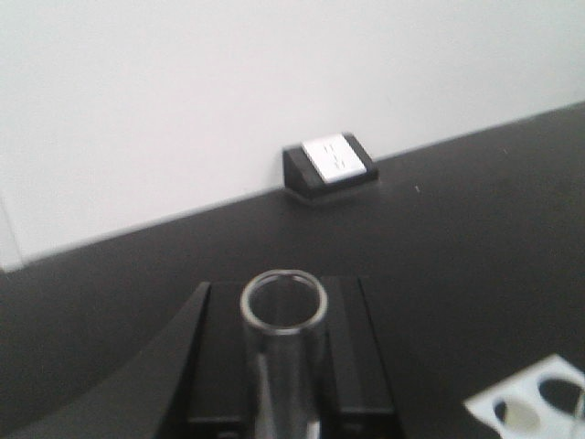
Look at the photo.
Can you tell me whether the surface at (452, 421) or the surface at (72, 196) is closer to the camera?

the surface at (452, 421)

distance from camera to the surface at (23, 232)? In inches, please.

24.1 inches

So how far away from us is the surface at (572, 238) in this picture? In inches, please.

23.1 inches

